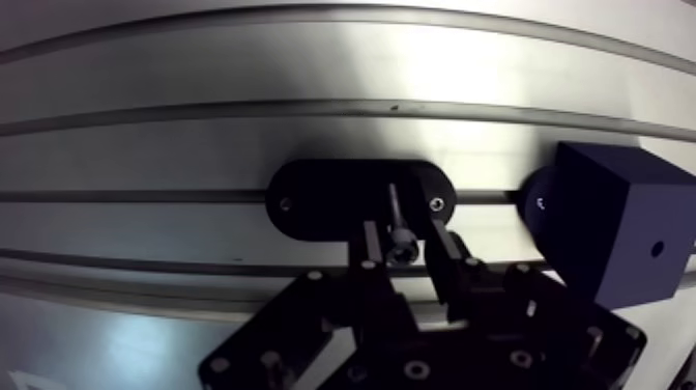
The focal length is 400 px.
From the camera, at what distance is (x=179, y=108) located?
0.208m

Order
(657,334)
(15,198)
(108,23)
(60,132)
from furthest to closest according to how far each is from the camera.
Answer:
(657,334)
(15,198)
(60,132)
(108,23)

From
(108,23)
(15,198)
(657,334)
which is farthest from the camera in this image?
(657,334)

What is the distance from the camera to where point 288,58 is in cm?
19.3

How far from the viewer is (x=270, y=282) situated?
0.244m

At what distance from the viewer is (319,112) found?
208 millimetres

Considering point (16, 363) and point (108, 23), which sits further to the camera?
point (16, 363)

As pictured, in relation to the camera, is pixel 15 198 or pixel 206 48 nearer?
pixel 206 48

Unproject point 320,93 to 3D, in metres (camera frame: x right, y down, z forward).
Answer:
(-0.006, -0.054, 0.200)

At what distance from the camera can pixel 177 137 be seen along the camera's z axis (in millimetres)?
209

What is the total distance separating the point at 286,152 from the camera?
212 mm

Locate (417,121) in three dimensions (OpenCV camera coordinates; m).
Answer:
(0.045, -0.041, 0.206)

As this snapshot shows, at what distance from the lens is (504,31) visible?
189mm

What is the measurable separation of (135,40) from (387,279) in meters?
0.180

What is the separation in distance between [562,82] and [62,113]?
0.984 ft

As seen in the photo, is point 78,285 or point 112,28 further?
point 78,285

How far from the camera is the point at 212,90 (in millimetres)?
199

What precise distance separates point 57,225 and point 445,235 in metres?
0.250

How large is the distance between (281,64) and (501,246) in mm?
170

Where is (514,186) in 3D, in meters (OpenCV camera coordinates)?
(0.108, -0.008, 0.219)

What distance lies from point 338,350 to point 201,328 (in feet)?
0.304

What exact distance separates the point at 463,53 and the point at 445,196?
78 mm

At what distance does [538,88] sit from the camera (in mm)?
196
